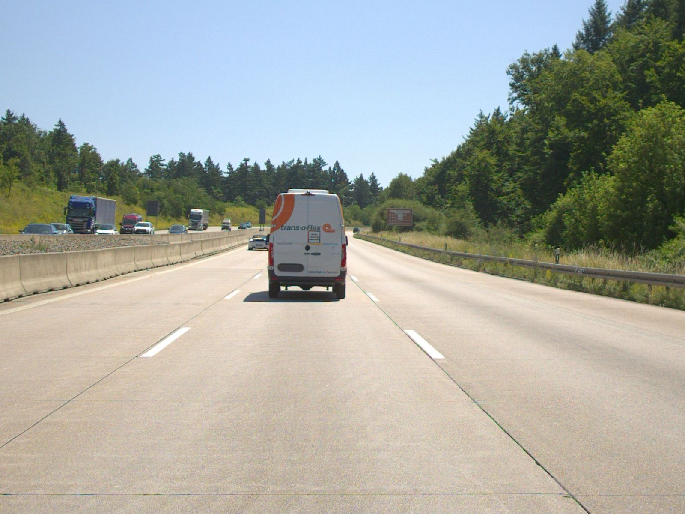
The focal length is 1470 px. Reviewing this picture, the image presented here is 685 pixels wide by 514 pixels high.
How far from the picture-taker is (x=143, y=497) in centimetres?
852

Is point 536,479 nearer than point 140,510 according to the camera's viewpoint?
No

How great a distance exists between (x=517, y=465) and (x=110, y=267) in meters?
39.5

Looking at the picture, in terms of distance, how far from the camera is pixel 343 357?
738 inches

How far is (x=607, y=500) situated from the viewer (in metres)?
8.67

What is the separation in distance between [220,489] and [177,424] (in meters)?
3.09

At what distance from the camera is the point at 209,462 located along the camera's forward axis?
1002cm

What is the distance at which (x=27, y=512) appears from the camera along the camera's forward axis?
8044mm

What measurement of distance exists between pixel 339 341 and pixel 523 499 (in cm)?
1295

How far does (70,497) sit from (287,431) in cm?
327

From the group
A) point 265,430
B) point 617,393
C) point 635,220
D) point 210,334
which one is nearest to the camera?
point 265,430

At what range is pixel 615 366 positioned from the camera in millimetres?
17741

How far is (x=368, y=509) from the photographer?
8.37 m

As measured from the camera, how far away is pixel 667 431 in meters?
11.8

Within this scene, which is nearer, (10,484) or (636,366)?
(10,484)

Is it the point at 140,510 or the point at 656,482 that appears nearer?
the point at 140,510

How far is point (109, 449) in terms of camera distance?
34.4 feet

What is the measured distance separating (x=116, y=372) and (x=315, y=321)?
10280 mm

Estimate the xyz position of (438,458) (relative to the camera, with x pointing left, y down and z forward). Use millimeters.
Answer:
(-666, 1390, 10174)

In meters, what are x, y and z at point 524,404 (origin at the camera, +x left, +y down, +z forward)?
(-1.68, 1.35, 13.56)

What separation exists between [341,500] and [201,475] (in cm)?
128

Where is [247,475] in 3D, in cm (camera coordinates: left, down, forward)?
(61, 139, 938)

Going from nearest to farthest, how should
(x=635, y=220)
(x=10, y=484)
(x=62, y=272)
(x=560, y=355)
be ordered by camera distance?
(x=10, y=484)
(x=560, y=355)
(x=62, y=272)
(x=635, y=220)
